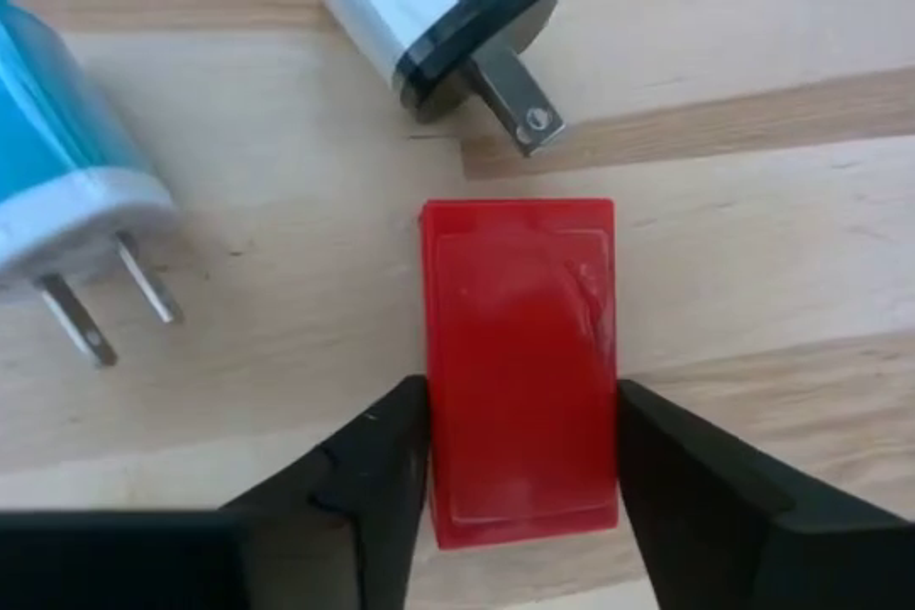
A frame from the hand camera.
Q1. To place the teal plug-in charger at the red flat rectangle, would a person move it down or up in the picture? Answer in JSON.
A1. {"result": "down"}

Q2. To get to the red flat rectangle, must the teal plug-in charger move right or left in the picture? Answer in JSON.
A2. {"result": "right"}

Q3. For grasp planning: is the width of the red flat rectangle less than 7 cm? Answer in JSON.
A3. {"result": true}

